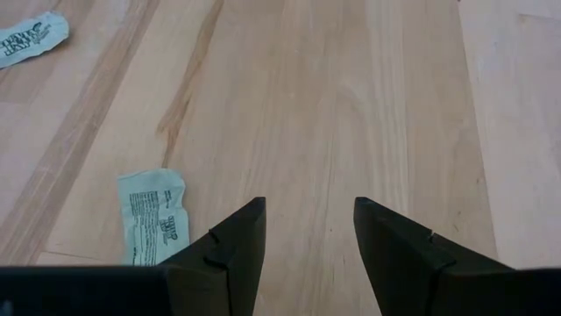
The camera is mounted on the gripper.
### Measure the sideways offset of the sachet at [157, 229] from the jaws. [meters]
Left by 0.075 meters.

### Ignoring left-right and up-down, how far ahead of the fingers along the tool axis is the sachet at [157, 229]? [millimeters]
27 millimeters.

